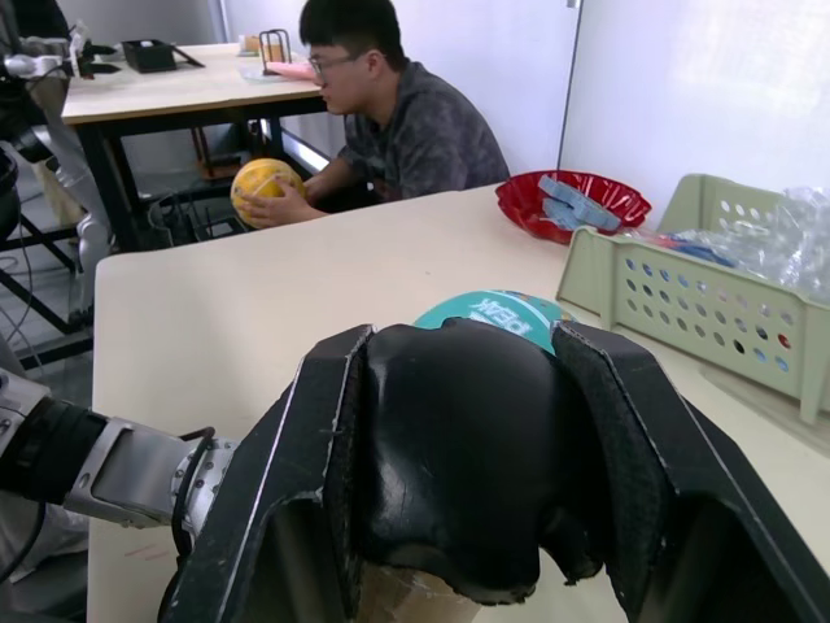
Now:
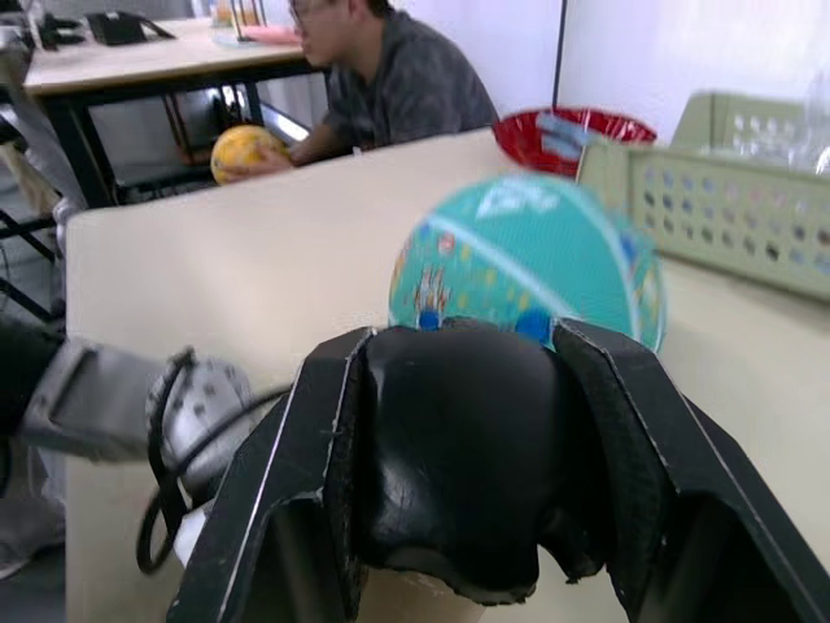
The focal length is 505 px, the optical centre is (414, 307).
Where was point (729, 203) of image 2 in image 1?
[701, 298]
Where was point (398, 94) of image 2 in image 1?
[409, 144]
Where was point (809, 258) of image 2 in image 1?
[770, 356]
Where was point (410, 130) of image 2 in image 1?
[418, 178]
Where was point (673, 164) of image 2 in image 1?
[652, 256]
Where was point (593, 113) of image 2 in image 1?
[594, 178]
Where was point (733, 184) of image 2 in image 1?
[705, 282]
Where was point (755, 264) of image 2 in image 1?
[723, 354]
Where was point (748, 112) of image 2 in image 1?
[733, 198]
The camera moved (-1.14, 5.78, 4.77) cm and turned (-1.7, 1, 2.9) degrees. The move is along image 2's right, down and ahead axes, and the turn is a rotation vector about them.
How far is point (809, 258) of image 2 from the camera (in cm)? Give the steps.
Match in image 1: (770, 356)
Lens distortion: too large to triangulate
Estimated depth ≈ 43.1 cm
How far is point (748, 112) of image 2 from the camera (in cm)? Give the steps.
Match in image 1: (733, 198)
Lens distortion: small
Corrected for the turn = (733, 198) rotated by (1.7, -1, -2.9) degrees = (717, 168)
Shift in y = 168 - 112 = 56 px
Pixels from centre = 168 - 307 = -139 px
Depth = (focal length * move down - pixels from centre * move ahead) / shift = (505 * 5.78 - (-139) * 4.77) / 56 = (2918.9 - (-663.03)) / 56 = 3581.93 / 56 = 64.0 cm
